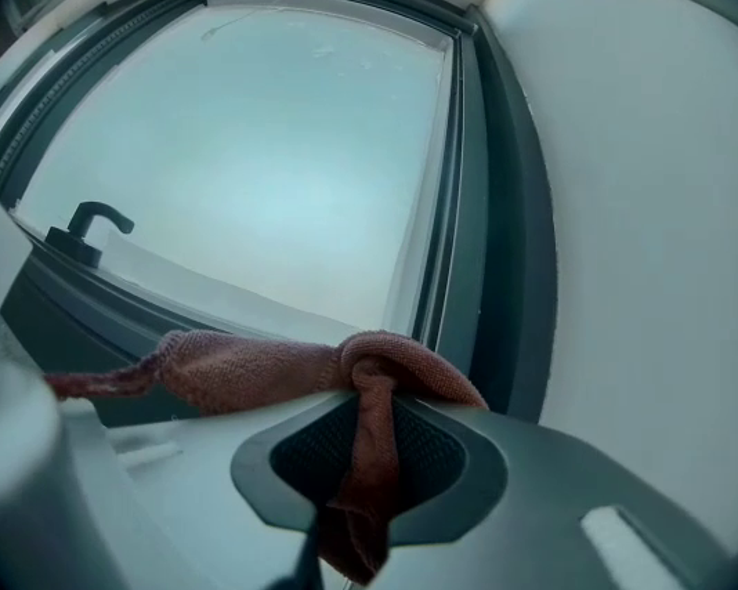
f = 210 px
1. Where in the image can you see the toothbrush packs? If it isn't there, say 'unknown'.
unknown
2. Can you see a reddish-brown cloth?
yep
